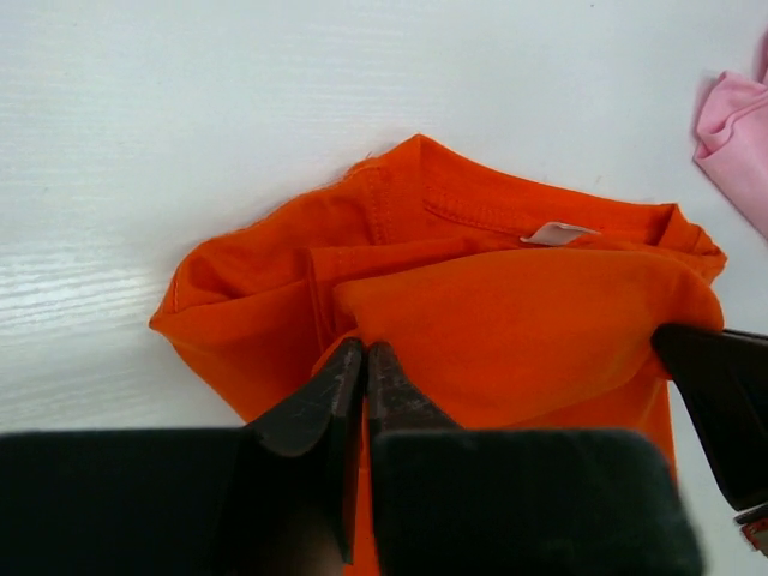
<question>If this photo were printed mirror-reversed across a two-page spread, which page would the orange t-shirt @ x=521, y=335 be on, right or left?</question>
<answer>left</answer>
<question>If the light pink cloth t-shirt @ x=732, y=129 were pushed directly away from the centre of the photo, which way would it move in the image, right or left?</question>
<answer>right</answer>
